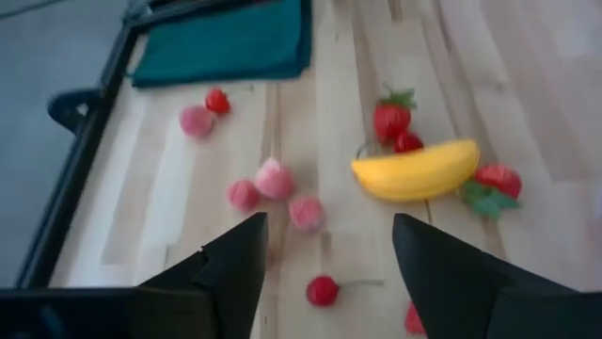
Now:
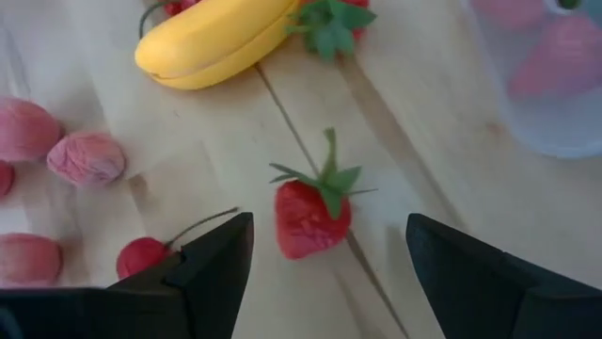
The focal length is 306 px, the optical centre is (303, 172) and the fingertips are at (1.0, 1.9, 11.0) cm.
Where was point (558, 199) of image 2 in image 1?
out of view
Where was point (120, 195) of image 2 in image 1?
[314, 239]
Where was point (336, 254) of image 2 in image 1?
out of view
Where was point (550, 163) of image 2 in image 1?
out of view
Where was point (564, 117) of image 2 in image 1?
out of view
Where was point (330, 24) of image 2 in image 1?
[486, 198]
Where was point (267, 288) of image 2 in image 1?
out of view
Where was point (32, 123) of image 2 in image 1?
[286, 181]
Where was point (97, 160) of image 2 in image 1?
[314, 218]
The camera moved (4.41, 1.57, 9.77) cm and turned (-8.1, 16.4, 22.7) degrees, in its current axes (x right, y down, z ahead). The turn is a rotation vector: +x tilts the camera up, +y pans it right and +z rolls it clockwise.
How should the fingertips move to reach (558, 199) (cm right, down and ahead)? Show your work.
Same point in image 1: out of view, so can't triangulate
Estimated depth ≈ 12.6 cm
Right of the camera ≈ 10.7 cm
Down from the camera ≈ 1.1 cm
From the fingertips = (right, down, depth) − fingertips = (10.7, 1.1, 12.6) − (1.0, 1.9, 11.0) = (9.7, -0.8, 1.6) cm
Between the fingers? no
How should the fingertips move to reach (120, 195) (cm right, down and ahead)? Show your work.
Same point in image 1: (314, 239)
Lens distortion: small
Corrected for the turn = (314, 239) rotated by (8.1, -16.4, -22.7) degrees = (245, 204)
Parallax in x = 245 − 120 = 125 px
Pixels from centre = 245 − 303 = -58 px
Depth = (focal length × move right − pixels from centre × move ahead) ÷ parallax = (306 × 4.41 − (-58) × 9.77) ÷ 125 = (1349.46 − (-566.66)) ÷ 125 = 1916.12 ÷ 125 = 15.3 cm
Right of the camera = (x − centre x) × depth ÷ focal length = (120 − 303) × 15.3 ÷ 306 = -9.2 cm
Down from the camera = (y − centre y) × depth ÷ focal length = (195 − 172) × 15.3 ÷ 306 = 1.2 cm
From the fingertips = (right, down, depth) − fingertips = (-9.2, 1.2, 15.3) − (1.0, 1.9, 11.0) = (-10.2, -0.7, 4.3) cm
Between the fingers? no
